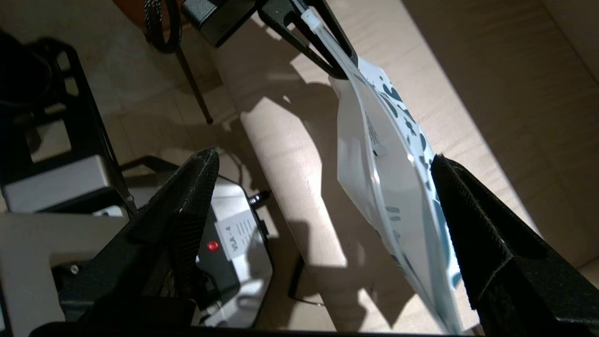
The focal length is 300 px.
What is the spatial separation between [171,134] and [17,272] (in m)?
0.906

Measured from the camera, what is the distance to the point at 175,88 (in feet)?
3.667

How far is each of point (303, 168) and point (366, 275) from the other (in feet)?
0.378

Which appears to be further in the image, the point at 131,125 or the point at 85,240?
the point at 131,125

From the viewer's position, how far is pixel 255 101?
30.9cm

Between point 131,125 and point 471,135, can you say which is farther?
point 131,125

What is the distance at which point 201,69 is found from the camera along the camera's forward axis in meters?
1.133

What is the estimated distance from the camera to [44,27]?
1.164 metres

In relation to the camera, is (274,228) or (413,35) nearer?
(413,35)

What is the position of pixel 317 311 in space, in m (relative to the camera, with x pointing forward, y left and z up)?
(0.984, -0.046, -0.464)

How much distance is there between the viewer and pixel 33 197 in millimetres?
437

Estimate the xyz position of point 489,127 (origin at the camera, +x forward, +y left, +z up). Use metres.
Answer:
(0.308, -0.192, 0.044)

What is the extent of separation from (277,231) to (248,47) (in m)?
0.796

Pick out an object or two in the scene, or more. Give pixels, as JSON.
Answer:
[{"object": "bag", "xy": [388, 186]}]

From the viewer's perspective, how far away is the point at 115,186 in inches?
18.20

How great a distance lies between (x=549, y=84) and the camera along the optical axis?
0.320 m

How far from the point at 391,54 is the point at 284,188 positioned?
0.182m

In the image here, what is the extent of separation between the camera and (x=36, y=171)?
45.0cm
